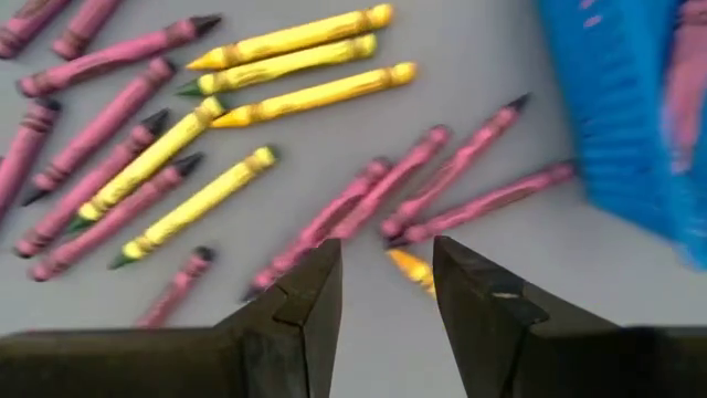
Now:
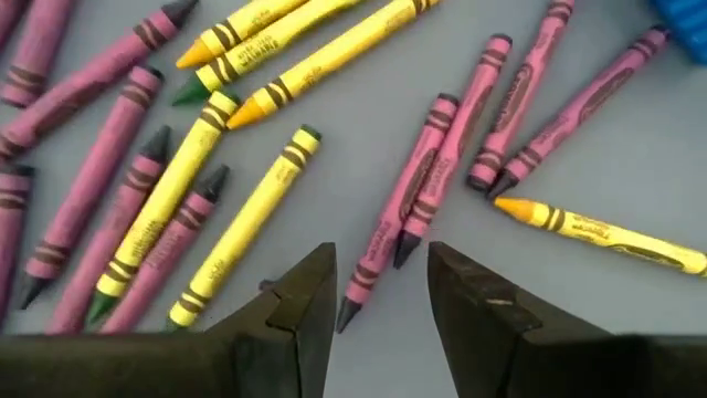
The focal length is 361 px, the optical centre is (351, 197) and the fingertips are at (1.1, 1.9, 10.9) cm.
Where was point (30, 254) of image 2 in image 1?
[39, 169]
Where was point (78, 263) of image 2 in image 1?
[72, 188]
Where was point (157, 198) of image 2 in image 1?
[142, 160]
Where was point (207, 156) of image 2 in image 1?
[188, 142]
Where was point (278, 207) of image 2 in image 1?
[229, 198]
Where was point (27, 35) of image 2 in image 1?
[84, 7]
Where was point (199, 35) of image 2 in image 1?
[211, 49]
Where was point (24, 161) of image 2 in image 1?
[56, 99]
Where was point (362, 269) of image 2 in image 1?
[273, 265]
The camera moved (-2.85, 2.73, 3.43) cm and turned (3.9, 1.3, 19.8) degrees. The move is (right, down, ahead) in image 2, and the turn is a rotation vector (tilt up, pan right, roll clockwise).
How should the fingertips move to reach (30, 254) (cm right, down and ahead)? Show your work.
Same point in image 1: (39, 169)
Lens distortion: small
Corrected for the turn = (39, 169) rotated by (-3.9, -1.3, -19.8) degrees = (36, 304)
Shift in y = 304 - 254 = 50 px
Pixels from centre = 304 - 197 = 107 px
Depth = (focal length * move down - pixels from centre * move ahead) / shift = (361 * 2.73 - 107 * 3.43) / 50 = (985.53 - 367.01) / 50 = 618.52 / 50 = 12.4 cm
Right of the camera ≈ -11.2 cm
Down from the camera ≈ 2.0 cm
From the fingertips = (right, down, depth) - fingertips = (-11.2, 2.0, 12.4) - (1.1, 1.9, 10.9) = (-12.3, 0.1, 1.5) cm
Between the fingers? no
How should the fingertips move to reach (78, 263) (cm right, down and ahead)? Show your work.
Same point in image 1: (72, 188)
Lens distortion: small
Corrected for the turn = (72, 188) rotated by (-3.9, -1.3, -19.8) degrees = (74, 311)
Shift in y = 311 - 263 = 48 px
Pixels from centre = 311 - 197 = 114 px
Depth = (focal length * move down - pixels from centre * move ahead) / shift = (361 * 2.73 - 114 * 3.43) / 48 = (985.53 - 391.02) / 48 = 594.51 / 48 = 12.4 cm
Right of the camera = (x - centre x) * depth / focal length = (78 - 351) * 12.4 / 361 = -9.4 cm
Down from the camera = (y - centre y) * depth / focal length = (263 - 197) * 12.4 / 361 = 2.3 cm
From the fingertips = (right, down, depth) - fingertips = (-9.4, 2.3, 12.4) - (1.1, 1.9, 10.9) = (-10.5, 0.4, 1.5) cm
Between the fingers? no
